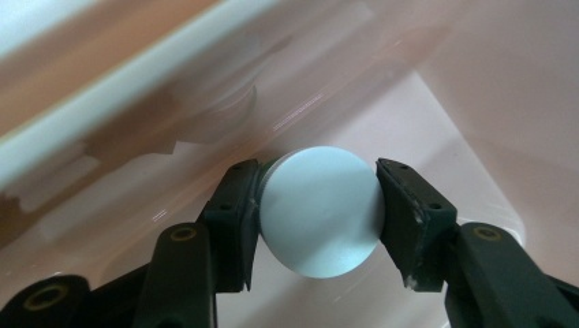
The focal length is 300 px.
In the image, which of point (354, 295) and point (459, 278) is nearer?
point (459, 278)

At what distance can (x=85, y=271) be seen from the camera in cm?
13.9

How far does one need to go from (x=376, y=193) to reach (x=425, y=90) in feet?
0.368

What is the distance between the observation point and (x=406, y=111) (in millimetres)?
165

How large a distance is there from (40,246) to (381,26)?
0.670 feet

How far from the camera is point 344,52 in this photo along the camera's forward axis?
158mm

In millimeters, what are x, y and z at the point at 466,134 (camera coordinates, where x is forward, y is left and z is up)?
(168, -101, 17)

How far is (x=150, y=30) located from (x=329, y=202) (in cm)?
13.2

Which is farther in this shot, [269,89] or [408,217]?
[269,89]

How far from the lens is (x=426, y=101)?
16.8cm

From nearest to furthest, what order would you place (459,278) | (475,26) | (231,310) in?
(459,278), (475,26), (231,310)

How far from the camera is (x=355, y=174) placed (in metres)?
0.080

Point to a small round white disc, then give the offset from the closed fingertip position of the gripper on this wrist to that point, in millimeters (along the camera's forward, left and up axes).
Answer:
(318,211), offset (-37, 2, -5)

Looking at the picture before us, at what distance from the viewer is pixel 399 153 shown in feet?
0.539

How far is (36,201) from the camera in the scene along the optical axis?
13.7 centimetres

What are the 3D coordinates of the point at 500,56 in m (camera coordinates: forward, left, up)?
(0.125, -0.090, 0.046)

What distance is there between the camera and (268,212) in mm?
74

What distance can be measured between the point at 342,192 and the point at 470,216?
0.132m
